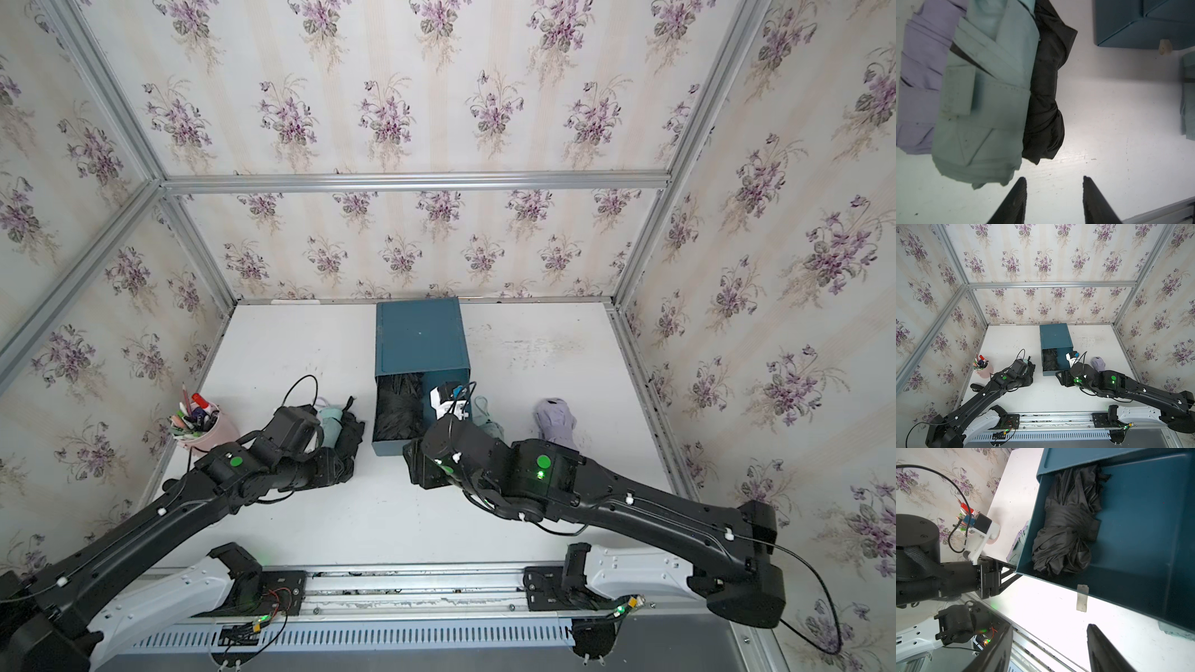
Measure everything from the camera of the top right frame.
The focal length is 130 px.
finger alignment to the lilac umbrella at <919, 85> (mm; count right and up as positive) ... (-122, +54)
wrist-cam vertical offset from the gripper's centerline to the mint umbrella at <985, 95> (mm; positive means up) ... +54
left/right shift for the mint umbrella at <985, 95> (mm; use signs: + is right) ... -51
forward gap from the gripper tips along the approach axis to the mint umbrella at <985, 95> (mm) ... 25
